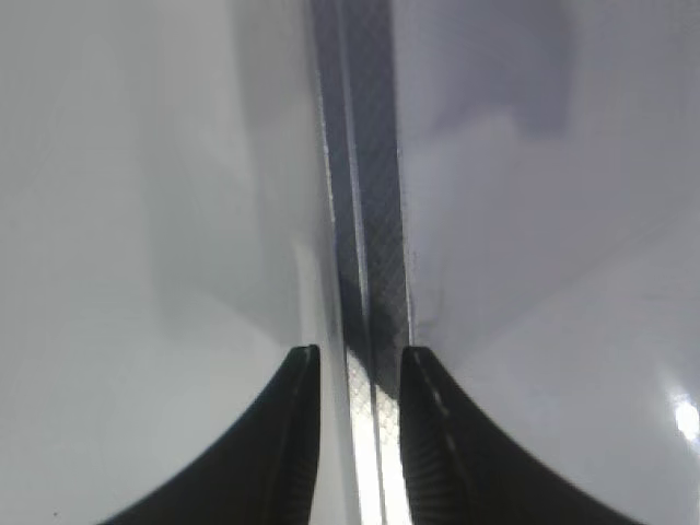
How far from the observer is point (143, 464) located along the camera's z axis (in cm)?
12.0

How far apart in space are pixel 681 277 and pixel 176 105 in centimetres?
11.8

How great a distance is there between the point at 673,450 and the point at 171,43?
0.153 meters

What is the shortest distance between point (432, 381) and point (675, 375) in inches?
2.94

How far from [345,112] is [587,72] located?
5.1 centimetres

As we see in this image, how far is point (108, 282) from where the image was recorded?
10.9 centimetres

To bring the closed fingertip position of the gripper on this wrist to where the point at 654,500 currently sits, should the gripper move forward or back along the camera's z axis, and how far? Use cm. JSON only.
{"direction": "forward", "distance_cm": 2.4}

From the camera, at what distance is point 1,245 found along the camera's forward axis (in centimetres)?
10.4

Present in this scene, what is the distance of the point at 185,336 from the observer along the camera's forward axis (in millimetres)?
114

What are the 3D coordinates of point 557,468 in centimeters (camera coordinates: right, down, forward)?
(5.2, 5.6, 13.6)

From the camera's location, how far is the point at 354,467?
0.128m

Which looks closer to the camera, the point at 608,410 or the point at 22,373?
the point at 22,373

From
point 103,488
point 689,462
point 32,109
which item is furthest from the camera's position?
point 689,462

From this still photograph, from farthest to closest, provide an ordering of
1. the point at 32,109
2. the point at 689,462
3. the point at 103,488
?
1. the point at 689,462
2. the point at 103,488
3. the point at 32,109

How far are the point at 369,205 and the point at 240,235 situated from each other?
0.090ft

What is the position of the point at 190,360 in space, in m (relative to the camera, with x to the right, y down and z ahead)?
(-0.034, 0.025, 0.116)

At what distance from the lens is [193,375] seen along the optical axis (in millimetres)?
117

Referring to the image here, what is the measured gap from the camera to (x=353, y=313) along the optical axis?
116mm

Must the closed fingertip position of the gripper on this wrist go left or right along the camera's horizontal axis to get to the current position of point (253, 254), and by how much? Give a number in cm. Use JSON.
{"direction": "left", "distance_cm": 2.3}

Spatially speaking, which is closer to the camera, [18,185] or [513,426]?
[18,185]

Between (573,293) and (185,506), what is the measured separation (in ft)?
0.313

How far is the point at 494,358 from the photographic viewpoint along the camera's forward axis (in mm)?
126

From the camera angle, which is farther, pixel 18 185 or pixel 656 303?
pixel 656 303

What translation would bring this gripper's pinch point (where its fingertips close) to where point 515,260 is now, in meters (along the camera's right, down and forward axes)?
(0.034, -0.032, 0.000)

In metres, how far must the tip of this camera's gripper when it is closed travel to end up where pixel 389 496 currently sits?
0.029

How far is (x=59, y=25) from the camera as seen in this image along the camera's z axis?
0.318 ft

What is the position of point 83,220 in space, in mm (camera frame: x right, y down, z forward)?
(-52, -5, 106)
